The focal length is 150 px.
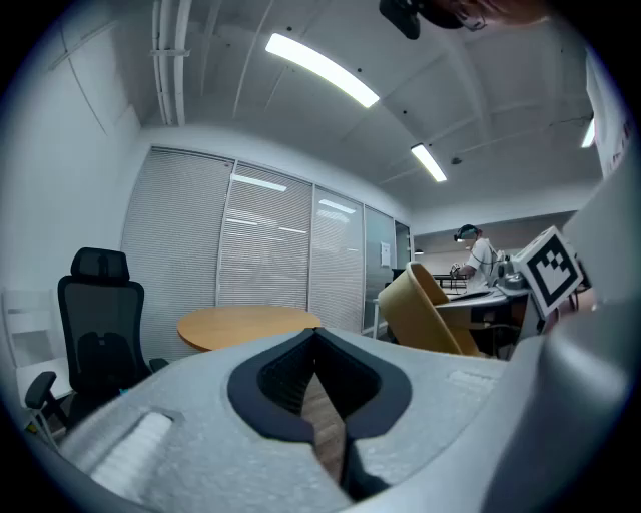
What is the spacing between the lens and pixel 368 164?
9.537 feet

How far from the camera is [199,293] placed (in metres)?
1.256

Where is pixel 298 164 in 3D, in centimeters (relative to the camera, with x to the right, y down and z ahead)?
(-30.7, -131.4, 199.8)

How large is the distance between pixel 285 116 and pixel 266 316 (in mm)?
2840

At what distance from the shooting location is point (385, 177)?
3.255 m

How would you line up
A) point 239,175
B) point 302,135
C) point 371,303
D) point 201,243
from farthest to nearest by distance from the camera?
point 371,303
point 302,135
point 239,175
point 201,243

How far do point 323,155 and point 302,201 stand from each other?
1009 mm

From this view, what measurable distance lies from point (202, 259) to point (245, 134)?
166.8cm

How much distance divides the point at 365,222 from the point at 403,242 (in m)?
1.687

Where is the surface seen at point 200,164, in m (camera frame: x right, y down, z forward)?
(-1.339, -1.015, 1.285)

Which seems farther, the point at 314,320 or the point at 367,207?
the point at 367,207

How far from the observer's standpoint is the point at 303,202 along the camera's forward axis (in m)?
2.007

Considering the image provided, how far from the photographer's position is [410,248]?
379.6 centimetres

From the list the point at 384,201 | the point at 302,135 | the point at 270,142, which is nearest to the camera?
the point at 270,142

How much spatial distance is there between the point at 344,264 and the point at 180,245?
2.098m

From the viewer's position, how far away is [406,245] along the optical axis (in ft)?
12.284

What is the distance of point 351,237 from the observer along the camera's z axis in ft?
8.015

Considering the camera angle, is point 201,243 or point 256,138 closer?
point 201,243

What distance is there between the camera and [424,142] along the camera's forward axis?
2.236 metres

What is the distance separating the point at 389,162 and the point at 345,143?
117.8cm

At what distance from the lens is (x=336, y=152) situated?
7.936 feet

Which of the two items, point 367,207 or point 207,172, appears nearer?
point 207,172

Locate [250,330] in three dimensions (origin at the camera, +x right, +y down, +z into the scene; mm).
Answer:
(-407, 443, 790)
